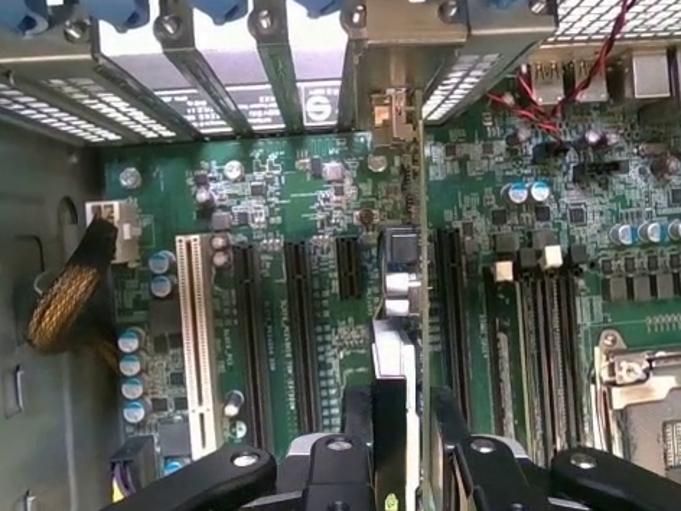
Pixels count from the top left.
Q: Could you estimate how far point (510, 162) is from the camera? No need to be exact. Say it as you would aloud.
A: twenty-three centimetres
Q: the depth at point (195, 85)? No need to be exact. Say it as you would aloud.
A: fifteen centimetres
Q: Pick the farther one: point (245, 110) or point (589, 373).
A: point (589, 373)
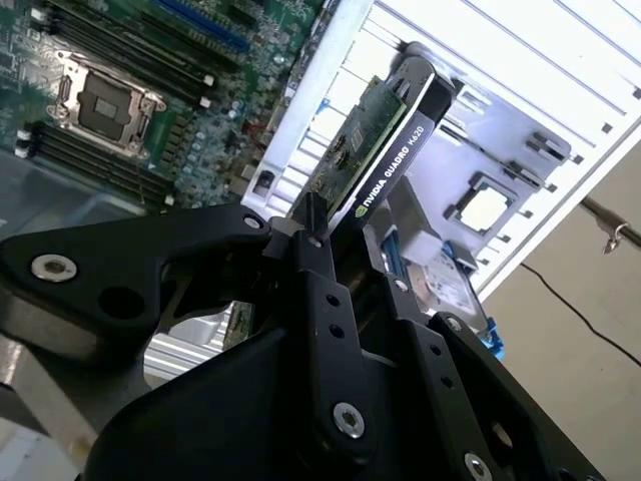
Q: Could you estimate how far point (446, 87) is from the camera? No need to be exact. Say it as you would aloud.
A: twelve centimetres
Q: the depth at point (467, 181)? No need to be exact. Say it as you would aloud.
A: forty-four centimetres
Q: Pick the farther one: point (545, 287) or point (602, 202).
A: point (545, 287)
